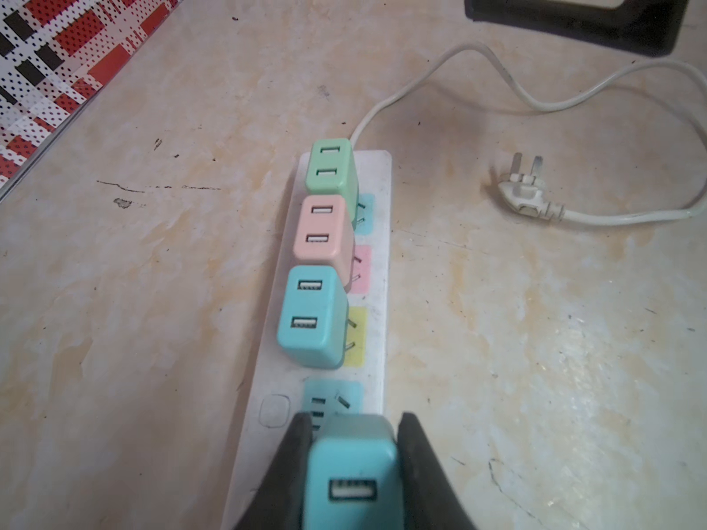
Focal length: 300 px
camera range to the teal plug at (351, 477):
77 mm.
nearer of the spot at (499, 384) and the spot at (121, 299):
The spot at (499, 384).
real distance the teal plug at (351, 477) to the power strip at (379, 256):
138 mm.
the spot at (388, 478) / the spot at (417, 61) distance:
375 mm.
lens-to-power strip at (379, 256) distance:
202 mm.
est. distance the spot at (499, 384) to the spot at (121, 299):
292 mm.
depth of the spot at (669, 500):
153 mm.
